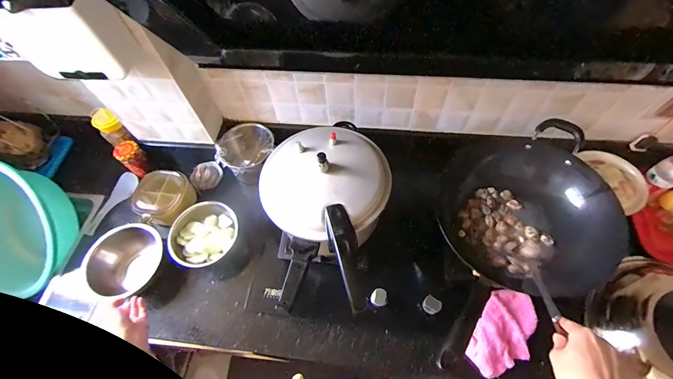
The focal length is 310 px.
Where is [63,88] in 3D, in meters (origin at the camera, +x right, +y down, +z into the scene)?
(-0.808, -0.298, 0.926)

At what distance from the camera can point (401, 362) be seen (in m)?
0.70

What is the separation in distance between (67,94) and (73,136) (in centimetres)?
13.7

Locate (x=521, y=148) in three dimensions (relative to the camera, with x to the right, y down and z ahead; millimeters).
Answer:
(451, -101, 763)

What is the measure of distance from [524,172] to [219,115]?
828mm

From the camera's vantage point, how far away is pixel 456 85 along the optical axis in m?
0.74

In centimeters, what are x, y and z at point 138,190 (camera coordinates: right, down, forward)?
(-54.4, 0.3, 86.0)

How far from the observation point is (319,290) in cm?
75.5

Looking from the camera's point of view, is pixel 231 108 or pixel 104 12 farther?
pixel 231 108

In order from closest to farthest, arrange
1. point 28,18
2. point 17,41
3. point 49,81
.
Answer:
point 28,18 < point 17,41 < point 49,81

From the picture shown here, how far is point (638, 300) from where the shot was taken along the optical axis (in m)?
0.69

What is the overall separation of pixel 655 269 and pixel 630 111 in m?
0.38

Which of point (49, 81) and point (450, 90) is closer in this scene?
point (450, 90)

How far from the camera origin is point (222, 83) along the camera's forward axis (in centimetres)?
83.0

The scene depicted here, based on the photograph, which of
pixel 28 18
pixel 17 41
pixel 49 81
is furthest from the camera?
pixel 49 81

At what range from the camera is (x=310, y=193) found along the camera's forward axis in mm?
644

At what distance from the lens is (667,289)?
2.250 feet

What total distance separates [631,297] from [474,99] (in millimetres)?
566

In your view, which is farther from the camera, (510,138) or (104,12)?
(510,138)

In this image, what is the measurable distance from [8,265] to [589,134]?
5.718 feet

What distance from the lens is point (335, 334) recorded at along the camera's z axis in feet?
2.35

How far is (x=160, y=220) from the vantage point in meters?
0.83

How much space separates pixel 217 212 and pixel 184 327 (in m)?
0.29
